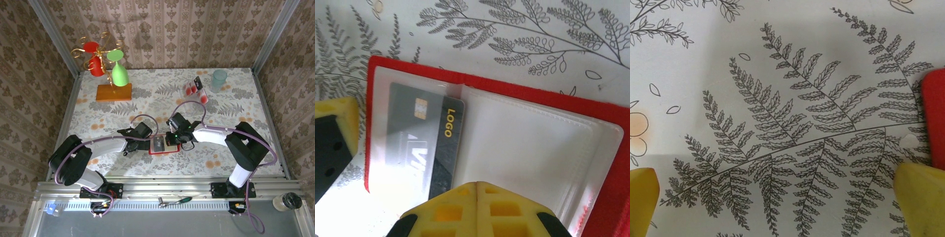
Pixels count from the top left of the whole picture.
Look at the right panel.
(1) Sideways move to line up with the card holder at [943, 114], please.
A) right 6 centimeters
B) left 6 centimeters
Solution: A) right 6 centimeters
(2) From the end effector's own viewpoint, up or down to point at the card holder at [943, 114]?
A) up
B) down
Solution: A) up
